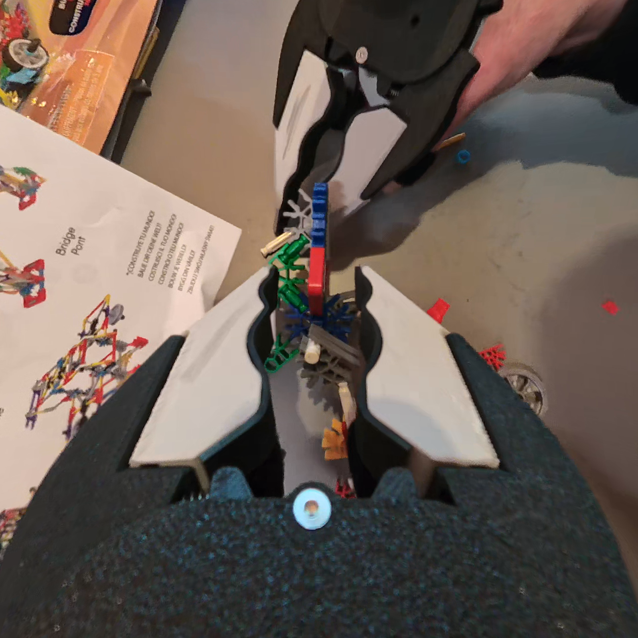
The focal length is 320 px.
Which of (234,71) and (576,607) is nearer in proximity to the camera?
(576,607)

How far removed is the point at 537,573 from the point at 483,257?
213 mm

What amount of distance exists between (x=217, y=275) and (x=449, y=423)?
0.104m

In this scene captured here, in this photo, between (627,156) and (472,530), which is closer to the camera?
(472,530)

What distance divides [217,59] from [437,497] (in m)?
0.310

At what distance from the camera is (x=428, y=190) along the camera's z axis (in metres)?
0.230

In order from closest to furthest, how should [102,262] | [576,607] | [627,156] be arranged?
[576,607]
[102,262]
[627,156]

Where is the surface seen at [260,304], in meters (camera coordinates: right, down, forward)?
(-0.019, -0.005, 0.106)

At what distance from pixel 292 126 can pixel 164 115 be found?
0.417ft

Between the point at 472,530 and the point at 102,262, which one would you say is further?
the point at 102,262

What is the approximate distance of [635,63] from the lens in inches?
6.55

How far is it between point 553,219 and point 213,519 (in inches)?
10.82

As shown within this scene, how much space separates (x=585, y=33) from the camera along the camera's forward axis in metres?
0.156

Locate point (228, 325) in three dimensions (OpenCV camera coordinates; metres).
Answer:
(-0.028, 0.001, 0.097)

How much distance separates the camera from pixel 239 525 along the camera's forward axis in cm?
5.1

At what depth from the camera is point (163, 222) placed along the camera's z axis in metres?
0.122

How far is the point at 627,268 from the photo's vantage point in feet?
0.737

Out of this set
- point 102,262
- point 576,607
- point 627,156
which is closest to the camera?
point 576,607

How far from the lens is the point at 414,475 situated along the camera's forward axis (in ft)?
0.214

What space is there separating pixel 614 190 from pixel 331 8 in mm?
233

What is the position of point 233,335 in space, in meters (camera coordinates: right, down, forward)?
(-0.025, 0.004, 0.093)

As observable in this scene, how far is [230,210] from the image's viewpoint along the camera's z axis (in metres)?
0.227

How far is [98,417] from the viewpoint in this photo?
0.232ft
